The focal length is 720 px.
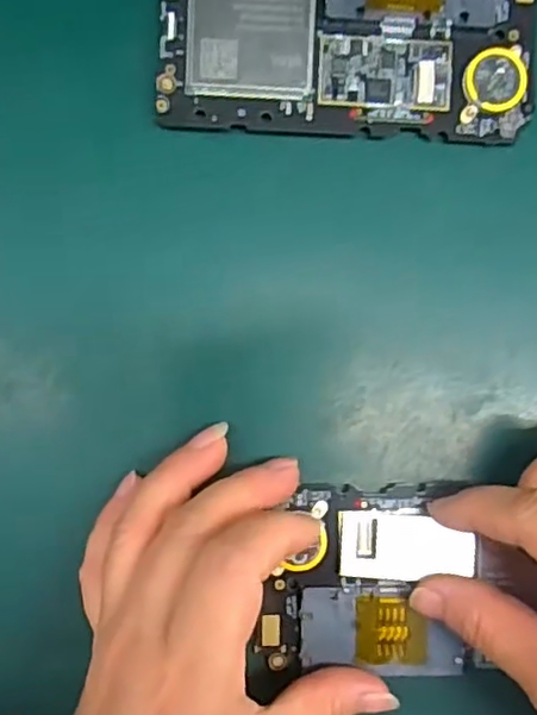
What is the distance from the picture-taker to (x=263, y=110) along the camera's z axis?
256 mm

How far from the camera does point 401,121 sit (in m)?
0.257

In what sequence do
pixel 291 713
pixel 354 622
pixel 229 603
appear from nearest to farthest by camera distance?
pixel 229 603 < pixel 291 713 < pixel 354 622

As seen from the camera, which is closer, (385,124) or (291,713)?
(291,713)

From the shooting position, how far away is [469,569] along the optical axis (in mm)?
235

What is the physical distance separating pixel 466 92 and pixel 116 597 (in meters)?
0.203

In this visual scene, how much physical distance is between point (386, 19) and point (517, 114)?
5.4 cm

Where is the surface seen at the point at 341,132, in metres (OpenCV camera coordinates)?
(0.024, -0.074, 0.257)

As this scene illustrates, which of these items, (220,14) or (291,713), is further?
(220,14)

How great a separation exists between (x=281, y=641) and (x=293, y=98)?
18.6 cm

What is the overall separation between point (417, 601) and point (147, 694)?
3.81 inches

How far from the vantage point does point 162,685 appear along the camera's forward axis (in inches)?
7.18

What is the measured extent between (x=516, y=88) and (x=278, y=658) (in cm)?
21.0

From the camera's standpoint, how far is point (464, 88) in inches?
10.24

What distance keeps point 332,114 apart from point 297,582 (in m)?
0.160

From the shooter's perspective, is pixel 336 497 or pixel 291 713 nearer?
pixel 291 713

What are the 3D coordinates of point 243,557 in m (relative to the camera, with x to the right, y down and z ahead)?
(-0.007, 0.056, 0.193)

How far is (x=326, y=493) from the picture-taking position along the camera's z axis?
0.246m

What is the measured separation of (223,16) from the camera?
0.833 ft

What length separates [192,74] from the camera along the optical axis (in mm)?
253

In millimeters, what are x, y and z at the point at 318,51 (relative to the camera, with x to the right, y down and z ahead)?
(16, -100, 258)

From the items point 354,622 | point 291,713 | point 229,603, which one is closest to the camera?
point 229,603

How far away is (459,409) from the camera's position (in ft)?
0.841
